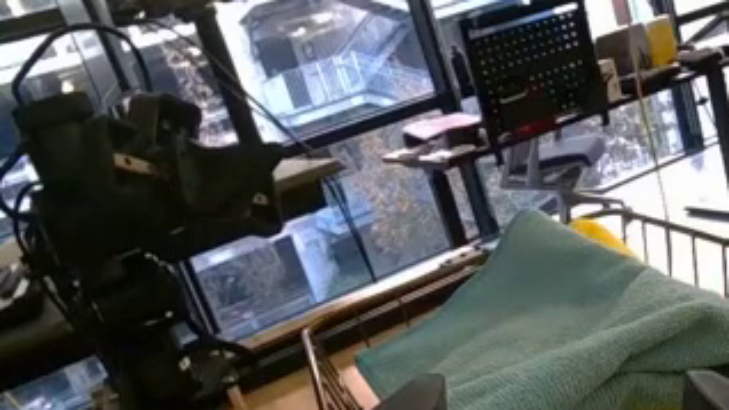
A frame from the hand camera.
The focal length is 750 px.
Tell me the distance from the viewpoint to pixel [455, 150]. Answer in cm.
252.3 cm
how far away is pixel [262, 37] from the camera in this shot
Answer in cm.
366.4 cm
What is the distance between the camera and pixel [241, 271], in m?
3.533 m
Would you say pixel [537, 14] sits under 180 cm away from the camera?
nope
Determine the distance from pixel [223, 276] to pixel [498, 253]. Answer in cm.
318.3 cm
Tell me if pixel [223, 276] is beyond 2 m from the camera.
yep
